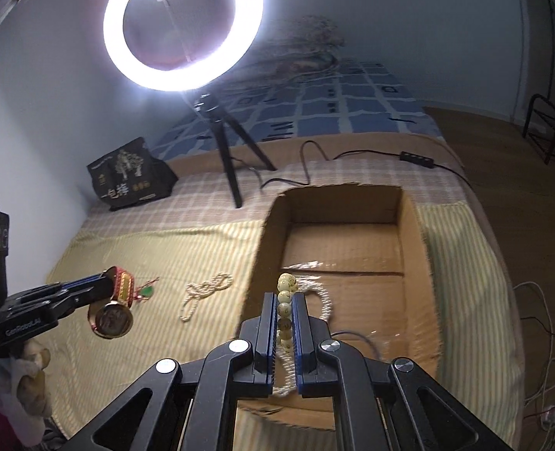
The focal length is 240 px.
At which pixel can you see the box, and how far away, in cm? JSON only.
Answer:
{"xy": [342, 252], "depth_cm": 28.9}

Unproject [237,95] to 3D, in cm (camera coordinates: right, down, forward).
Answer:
(-18.7, -60.7, 98.0)

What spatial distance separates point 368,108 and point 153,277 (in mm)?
705

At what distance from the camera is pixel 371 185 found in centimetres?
27.2

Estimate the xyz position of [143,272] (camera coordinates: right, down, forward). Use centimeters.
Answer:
(-23.3, 7.8, 35.9)

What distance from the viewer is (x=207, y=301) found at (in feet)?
0.965

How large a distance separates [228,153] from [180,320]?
272 mm

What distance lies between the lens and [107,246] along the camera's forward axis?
1.413 ft

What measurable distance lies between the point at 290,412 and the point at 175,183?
0.517 meters

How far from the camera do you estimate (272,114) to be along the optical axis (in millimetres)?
711

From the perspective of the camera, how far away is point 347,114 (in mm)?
606

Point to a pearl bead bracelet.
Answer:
(287,291)

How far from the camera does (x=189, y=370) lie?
6.5 cm

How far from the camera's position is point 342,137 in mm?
489

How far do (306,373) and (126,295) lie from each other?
14.2cm

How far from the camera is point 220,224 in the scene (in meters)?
0.377

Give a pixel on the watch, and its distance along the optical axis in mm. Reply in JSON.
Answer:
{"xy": [113, 320], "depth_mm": 131}

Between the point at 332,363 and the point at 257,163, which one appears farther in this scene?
the point at 257,163

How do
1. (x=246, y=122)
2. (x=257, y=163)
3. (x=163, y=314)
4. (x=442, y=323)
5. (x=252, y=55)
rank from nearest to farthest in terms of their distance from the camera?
1. (x=442, y=323)
2. (x=163, y=314)
3. (x=257, y=163)
4. (x=246, y=122)
5. (x=252, y=55)

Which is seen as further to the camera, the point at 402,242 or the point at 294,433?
the point at 402,242
